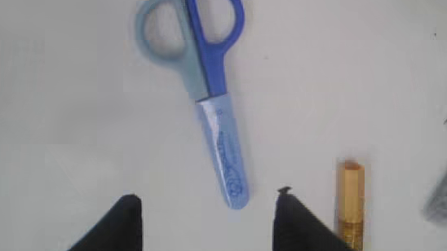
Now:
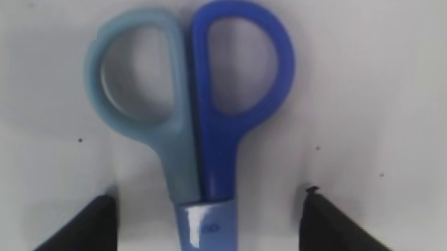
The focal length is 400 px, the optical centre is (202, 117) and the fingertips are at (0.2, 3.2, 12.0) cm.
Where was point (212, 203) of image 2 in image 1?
[216, 97]
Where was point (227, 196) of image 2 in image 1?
[223, 92]
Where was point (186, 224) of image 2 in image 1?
[203, 112]
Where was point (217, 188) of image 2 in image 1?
[217, 88]
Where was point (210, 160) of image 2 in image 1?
[210, 70]
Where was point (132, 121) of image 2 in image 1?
[163, 57]
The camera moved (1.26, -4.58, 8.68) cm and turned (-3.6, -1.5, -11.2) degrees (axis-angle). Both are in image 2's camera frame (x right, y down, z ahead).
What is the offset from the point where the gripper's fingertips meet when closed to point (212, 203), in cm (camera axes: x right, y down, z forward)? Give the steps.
Same point in image 1: (216, 97)
Lens distortion: small
Corrected for the turn = (216, 97) rotated by (3.6, 1.5, 11.2) degrees = (233, 76)
Parallax in y = 76 - 203 = -127 px
Pixels from centre = 76 - 117 = -41 px
Depth = (focal length * move down - pixels from centre * move ahead) / parallax = (400 * (-4.58) - (-41) * 8.68) / (-127) = (-1832 - (-355.88)) / (-127) = -1476.12 / (-127) = 11.6 cm
Right of the camera = (x - centre x) * depth / focal length = (212 - 202) * 11.6 / 400 = 0.3 cm
Down from the camera = (y - centre y) * depth / focal length = (203 - 117) * 11.6 / 400 = 2.5 cm
Offset = (right, down, depth) - fingertips = (0.3, 2.5, 11.6) - (0.2, 3.2, 12.0) = (0.1, -0.7, -0.4) cm
Between the fingers? yes
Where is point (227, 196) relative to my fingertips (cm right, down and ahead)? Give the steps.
Same point in image 1: (223, 92)
Lens distortion: small
Corrected for the turn = (223, 92) rotated by (3.6, 1.5, 11.2) degrees = (241, 72)
Parallax in y = 72 - 196 = -124 px
Pixels from centre = 72 - 117 = -45 px
Depth = (focal length * move down - pixels from centre * move ahead) / parallax = (400 * (-4.58) - (-45) * 8.68) / (-124) = (-1832 - (-390.6)) / (-124) = -1441.4 / (-124) = 11.6 cm
Right of the camera = (x - centre x) * depth / focal length = (227 - 202) * 11.6 / 400 = 0.7 cm
Down from the camera = (y - centre y) * depth / focal length = (196 - 117) * 11.6 / 400 = 2.3 cm
Offset = (right, down, depth) - fingertips = (0.7, 2.3, 11.6) - (0.2, 3.2, 12.0) = (0.5, -0.9, -0.4) cm
Between the fingers? yes
